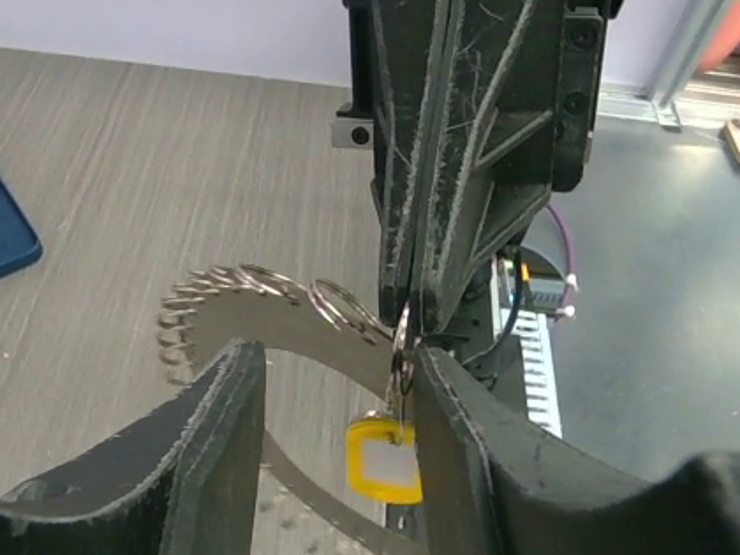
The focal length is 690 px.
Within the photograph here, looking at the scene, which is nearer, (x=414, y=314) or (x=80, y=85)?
(x=414, y=314)

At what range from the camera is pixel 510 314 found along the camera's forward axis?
1.882ft

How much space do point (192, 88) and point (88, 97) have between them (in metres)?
0.10

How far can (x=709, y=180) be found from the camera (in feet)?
2.35

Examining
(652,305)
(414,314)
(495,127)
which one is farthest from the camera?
(652,305)

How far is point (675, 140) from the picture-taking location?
2.465 feet

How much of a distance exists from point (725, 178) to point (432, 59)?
0.67 m

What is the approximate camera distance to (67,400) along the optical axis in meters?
0.49

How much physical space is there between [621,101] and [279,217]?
16.69 inches

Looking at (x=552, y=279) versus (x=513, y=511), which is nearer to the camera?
(x=513, y=511)

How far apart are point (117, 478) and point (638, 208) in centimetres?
67.6

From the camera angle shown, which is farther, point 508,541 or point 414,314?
point 414,314

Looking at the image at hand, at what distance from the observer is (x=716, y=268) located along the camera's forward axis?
0.64 m

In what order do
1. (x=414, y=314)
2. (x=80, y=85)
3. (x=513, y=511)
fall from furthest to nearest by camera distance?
(x=80, y=85) → (x=414, y=314) → (x=513, y=511)

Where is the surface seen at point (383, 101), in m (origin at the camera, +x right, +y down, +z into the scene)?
(0.003, -0.044, 0.174)

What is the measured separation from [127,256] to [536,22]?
47.2 centimetres

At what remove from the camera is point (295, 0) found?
0.71 m

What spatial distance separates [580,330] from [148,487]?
0.55 m

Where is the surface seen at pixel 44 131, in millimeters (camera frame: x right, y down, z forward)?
(-314, -141, 656)

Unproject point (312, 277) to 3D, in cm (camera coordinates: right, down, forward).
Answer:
(-4.8, 0.0, 58.4)

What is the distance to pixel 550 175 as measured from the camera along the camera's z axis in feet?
0.65

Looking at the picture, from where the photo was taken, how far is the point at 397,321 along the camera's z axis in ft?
0.48

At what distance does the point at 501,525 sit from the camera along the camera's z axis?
0.221ft
